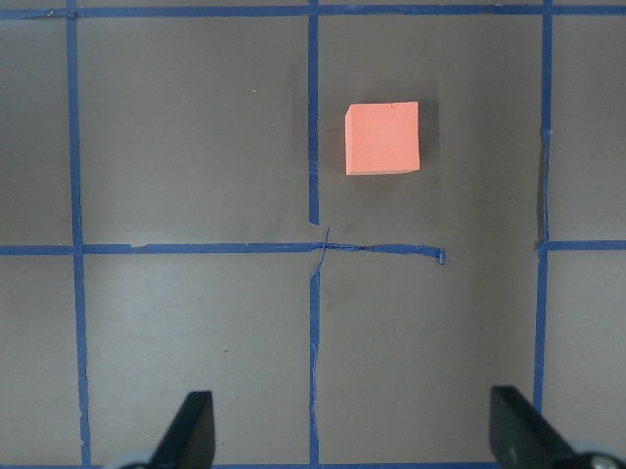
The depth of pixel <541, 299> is 477 millimeters.
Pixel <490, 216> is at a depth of 469 millimeters.
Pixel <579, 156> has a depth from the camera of 465 millimeters.
